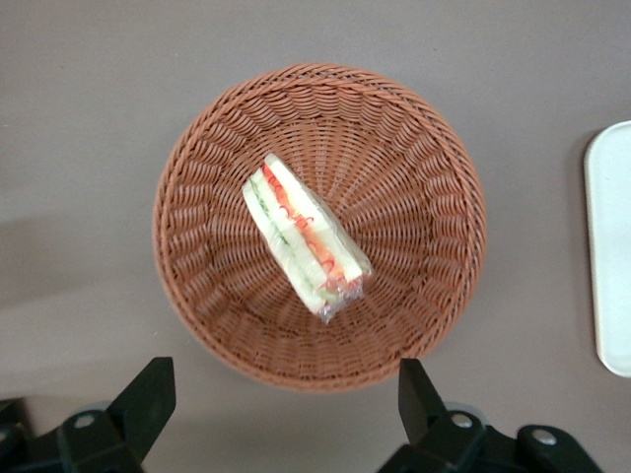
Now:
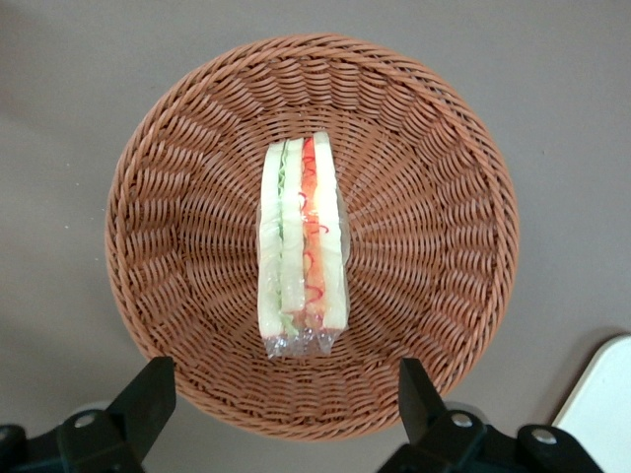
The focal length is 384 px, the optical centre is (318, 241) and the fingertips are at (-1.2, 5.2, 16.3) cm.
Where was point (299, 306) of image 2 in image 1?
[323, 278]
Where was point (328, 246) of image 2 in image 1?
[319, 229]
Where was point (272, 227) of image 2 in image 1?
[277, 241]
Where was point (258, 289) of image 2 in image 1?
[292, 285]
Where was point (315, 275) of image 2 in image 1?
[322, 253]
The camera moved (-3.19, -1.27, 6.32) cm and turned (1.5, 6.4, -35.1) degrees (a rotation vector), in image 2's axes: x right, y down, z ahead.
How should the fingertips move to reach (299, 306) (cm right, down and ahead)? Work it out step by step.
Match in image 1: (323, 278)
Lens distortion: small
Corrected for the turn = (323, 278) rotated by (-1.5, -6.4, 35.1) degrees = (257, 271)
Parallax in x = 257 - 299 = -42 px
Pixels from centre = 257 - 318 = -61 px
Depth = (focal length · move right - pixels from centre · move ahead) / parallax = (384 · (-3.19) - (-61) · 6.32) / (-42) = (-1224.96 - (-385.52)) / (-42) = -839.44 / (-42) = 20.0 cm
Right of the camera = (x - centre x) · depth / focal length = (299 - 318) · 20.0 / 384 = -1.0 cm
Down from the camera = (y - centre y) · depth / focal length = (306 - 241) · 20.0 / 384 = 3.4 cm
From the fingertips = (right, down, depth) - fingertips = (-1.0, 3.4, 20.0) - (-1.2, 5.2, 16.3) = (0.2, -1.8, 3.7) cm
Would closing now pinch that exact spot? no
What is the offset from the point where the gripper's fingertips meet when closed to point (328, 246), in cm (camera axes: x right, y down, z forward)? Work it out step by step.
Match in image 1: (319, 229)
Lens distortion: small
Corrected for the turn = (319, 229) rotated by (-1.5, -6.4, 35.1) degrees = (282, 228)
Parallax in x = 282 - 328 = -46 px
Pixels from centre = 282 - 318 = -36 px
Depth = (focal length · move right - pixels from centre · move ahead) / parallax = (384 · (-3.19) - (-36) · 6.32) / (-46) = (-1224.96 - (-227.52)) / (-46) = -997.44 / (-46) = 21.7 cm
Right of the camera = (x - centre x) · depth / focal length = (328 - 318) · 21.7 / 384 = 0.6 cm
Down from the camera = (y - centre y) · depth / focal length = (246 - 241) · 21.7 / 384 = 0.3 cm
From the fingertips = (right, down, depth) - fingertips = (0.6, 0.3, 21.7) - (-1.2, 5.2, 16.3) = (1.8, -4.9, 5.4) cm
Would closing now pinch that exact spot? no
